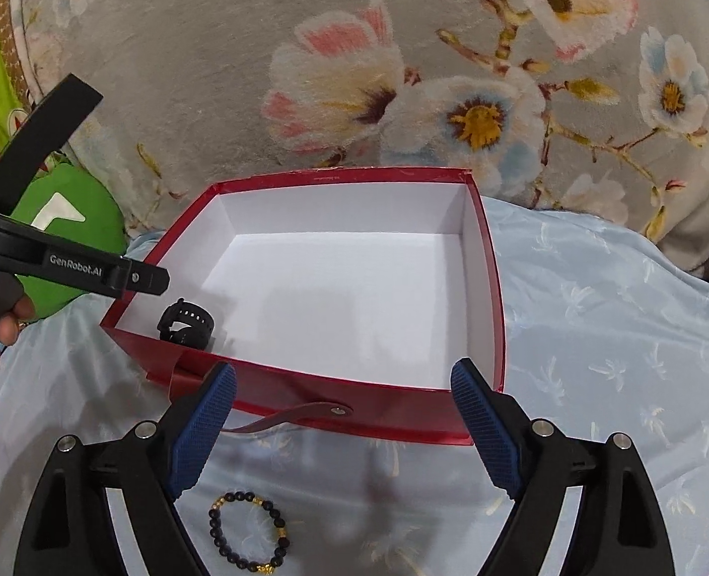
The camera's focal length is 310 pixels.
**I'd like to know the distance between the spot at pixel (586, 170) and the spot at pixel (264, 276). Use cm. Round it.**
45 cm

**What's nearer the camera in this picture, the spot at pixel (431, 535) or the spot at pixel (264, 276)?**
The spot at pixel (431, 535)

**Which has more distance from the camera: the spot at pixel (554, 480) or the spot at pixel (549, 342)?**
The spot at pixel (549, 342)

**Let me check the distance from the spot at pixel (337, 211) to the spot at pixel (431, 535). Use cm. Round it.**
34 cm

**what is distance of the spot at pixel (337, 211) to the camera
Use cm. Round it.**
37 cm

